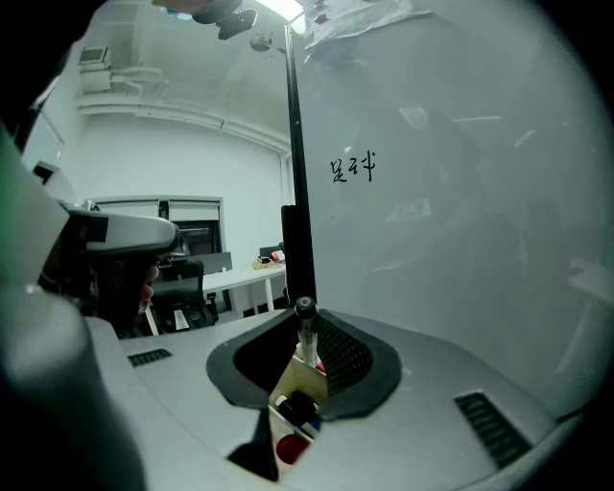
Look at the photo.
I want to know how far point (357,296) is from the camera.
Answer:
I'd estimate 14.1 cm.
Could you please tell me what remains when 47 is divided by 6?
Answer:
A remainder of 5
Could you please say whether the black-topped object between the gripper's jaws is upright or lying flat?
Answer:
It is upright.
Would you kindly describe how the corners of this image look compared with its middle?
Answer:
The corners are dark, while the middle is much brighter.
What's the range from the camera to the whiteboard marker at (306,310)?
Answer:
Approximately 9.6 cm.
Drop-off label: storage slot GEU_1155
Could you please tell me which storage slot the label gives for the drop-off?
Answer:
The label gives storage slot GEU_1155.
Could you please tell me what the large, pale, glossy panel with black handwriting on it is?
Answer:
It is a whiteboard.
